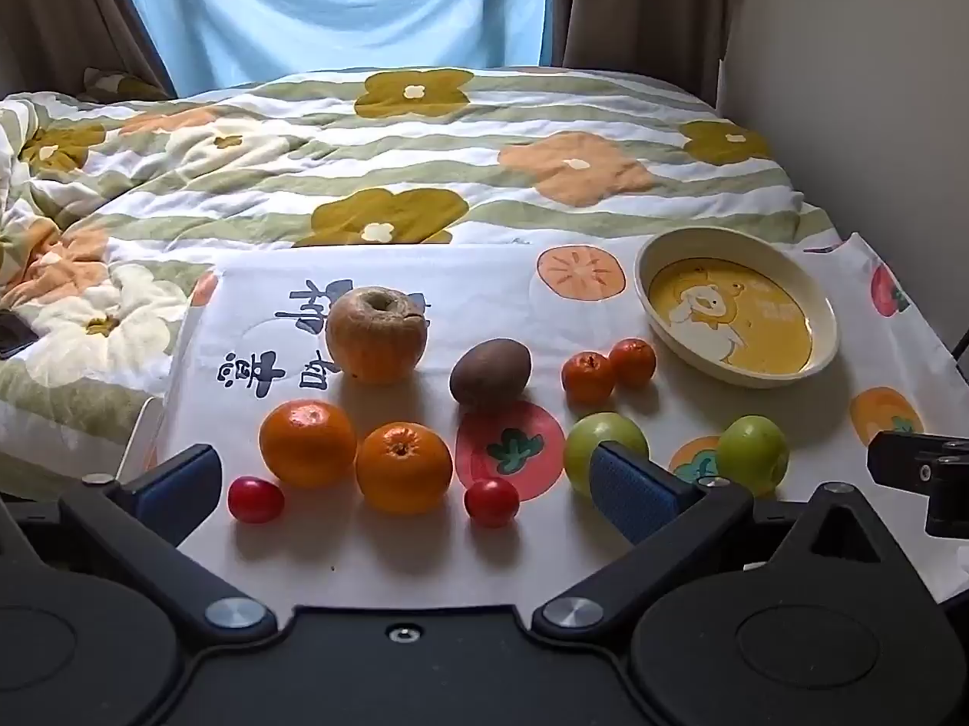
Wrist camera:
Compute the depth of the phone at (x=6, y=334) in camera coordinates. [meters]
It's roughly 0.773 meters from the lens.
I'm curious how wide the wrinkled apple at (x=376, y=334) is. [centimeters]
7.2 centimeters, roughly.
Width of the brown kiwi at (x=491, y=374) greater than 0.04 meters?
Yes.
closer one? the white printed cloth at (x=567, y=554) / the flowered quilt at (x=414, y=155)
The white printed cloth is the nearer one.
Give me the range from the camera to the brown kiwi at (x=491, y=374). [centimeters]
Close to 39.0 centimeters.
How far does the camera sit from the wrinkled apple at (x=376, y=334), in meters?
Its depth is about 0.392 meters.
